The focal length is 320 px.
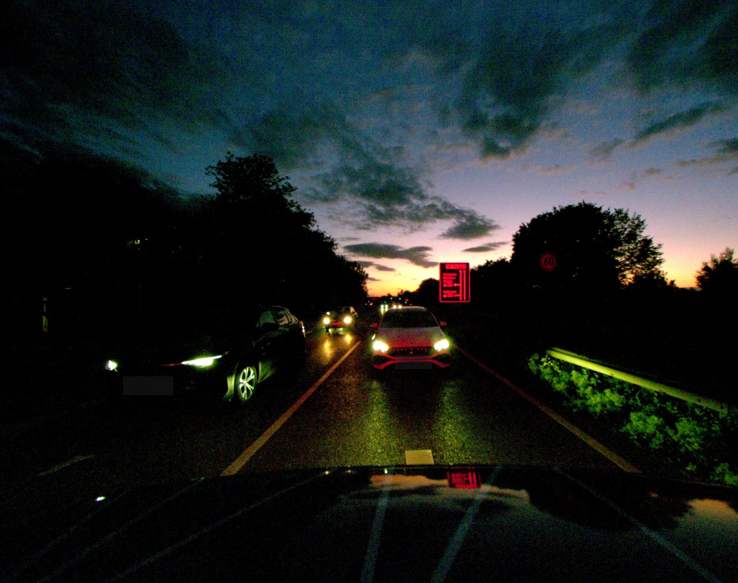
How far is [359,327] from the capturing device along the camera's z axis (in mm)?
22106

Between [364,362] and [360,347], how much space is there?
10.3 feet

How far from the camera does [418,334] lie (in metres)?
7.53

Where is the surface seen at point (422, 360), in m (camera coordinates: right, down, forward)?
(1.12, 1.44, 6.47)

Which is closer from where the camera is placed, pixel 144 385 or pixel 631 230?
pixel 144 385

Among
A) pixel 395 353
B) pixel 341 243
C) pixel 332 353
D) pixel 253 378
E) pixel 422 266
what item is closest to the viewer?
pixel 253 378

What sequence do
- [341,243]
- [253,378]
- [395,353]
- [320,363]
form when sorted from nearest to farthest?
1. [253,378]
2. [395,353]
3. [320,363]
4. [341,243]

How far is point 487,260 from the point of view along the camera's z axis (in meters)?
57.4

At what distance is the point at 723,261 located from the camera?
26.3 metres

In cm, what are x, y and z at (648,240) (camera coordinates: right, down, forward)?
(2453, -447, 2626)

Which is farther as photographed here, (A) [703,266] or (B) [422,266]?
(A) [703,266]

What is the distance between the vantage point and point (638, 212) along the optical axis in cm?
2729

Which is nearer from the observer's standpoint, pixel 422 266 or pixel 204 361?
pixel 204 361

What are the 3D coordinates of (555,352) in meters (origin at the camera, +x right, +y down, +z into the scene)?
(3.46, 1.13, 5.58)

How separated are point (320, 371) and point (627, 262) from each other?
29.1m

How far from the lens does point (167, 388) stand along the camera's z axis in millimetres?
4330

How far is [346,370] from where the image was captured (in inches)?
316

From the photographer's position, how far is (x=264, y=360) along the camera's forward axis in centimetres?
572

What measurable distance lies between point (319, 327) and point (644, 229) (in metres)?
30.4

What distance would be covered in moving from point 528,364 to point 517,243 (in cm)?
3663

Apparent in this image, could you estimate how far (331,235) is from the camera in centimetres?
6326

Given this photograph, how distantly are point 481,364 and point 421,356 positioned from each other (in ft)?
7.64

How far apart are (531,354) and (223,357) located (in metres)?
6.00
